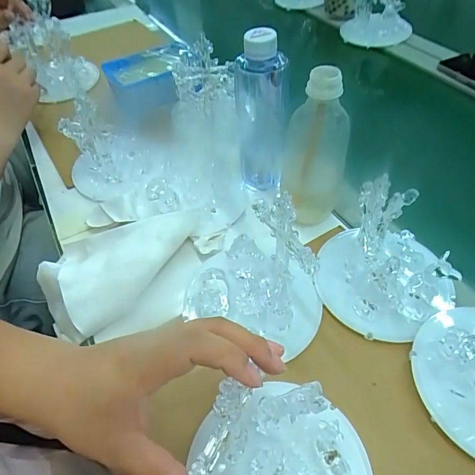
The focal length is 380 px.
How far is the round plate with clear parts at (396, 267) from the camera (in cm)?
37.1
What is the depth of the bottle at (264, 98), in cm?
41.6
